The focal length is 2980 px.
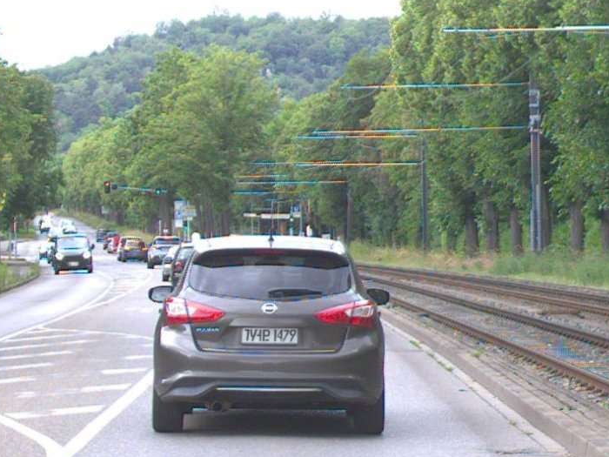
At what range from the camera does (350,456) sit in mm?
20452

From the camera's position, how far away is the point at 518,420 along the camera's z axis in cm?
2498

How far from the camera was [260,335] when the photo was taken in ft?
70.9

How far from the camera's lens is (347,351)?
853 inches

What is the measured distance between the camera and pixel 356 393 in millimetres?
21623

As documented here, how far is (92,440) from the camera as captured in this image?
857 inches

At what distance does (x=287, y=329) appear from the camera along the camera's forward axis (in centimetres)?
2160

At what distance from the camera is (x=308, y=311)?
21705 millimetres
